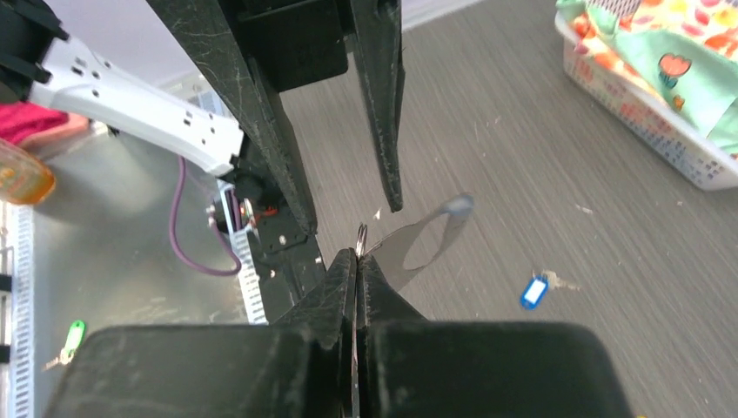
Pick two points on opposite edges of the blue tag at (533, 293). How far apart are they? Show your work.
Real size ≈ 4.8 cm
Edge pixels: (524, 308), (544, 278)
Size in pixels = √((544 − 524)² + (308 − 278)²) = 36 px
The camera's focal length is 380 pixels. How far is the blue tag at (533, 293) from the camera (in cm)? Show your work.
Depth = focal length × real size / size in pixels = 380 × 4.8 / 36 = 50.7 cm
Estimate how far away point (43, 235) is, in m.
0.639
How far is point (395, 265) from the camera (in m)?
0.538
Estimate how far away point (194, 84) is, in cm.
71.4
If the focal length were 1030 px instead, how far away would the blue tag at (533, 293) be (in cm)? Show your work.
Depth = focal length × real size / size in pixels = 1030 × 4.8 / 36 = 137.3 cm
